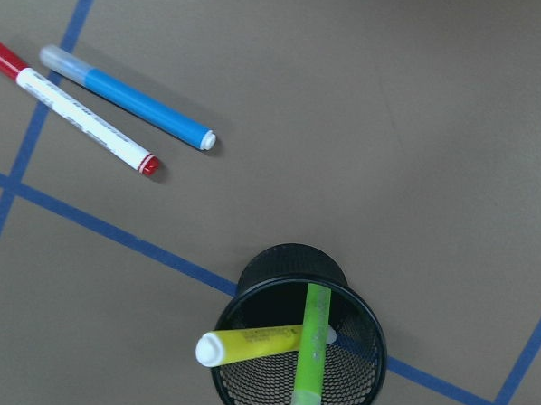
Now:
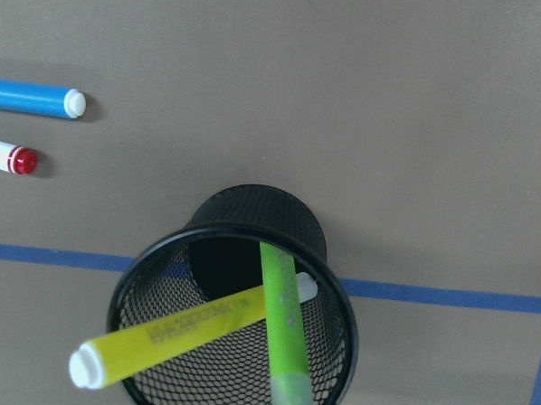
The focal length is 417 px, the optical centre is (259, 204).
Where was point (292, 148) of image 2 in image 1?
[349, 230]
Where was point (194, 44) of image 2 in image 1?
[308, 133]
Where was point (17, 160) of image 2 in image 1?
[147, 164]
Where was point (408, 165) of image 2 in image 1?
[424, 272]
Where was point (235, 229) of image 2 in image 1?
[331, 282]
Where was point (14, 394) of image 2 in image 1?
[47, 341]
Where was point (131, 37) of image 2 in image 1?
[266, 111]
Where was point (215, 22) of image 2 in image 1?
[330, 124]
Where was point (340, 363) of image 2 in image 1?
[363, 396]
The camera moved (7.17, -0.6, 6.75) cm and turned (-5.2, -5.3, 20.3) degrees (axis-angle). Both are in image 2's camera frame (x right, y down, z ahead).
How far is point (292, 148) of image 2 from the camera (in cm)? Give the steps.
Same point in image 1: (349, 230)
Lens distortion: small
Corrected for the turn = (349, 230) rotated by (5.2, 5.3, -20.3) degrees = (387, 152)
Disparity in x = 387 - 292 = 95 px
Pixels from centre = 387 - 259 = 128 px
Depth = (focal length × move right - pixels from centre × move ahead) / disparity = (417 × 7.17 - 128 × 6.75) / 95 = (2989.89 - 864) / 95 = 2125.89 / 95 = 22.4 cm
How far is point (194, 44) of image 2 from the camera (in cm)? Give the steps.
Same point in image 1: (308, 133)
Lens distortion: small
Corrected for the turn = (308, 133) rotated by (5.2, 5.3, -20.3) degrees = (313, 73)
Disparity in x = 313 - 194 = 119 px
Pixels from centre = 313 - 259 = 54 px
Depth = (focal length × move right - pixels from centre × move ahead) / disparity = (417 × 7.17 - 54 × 6.75) / 119 = (2989.89 - 364.5) / 119 = 2625.39 / 119 = 22.1 cm
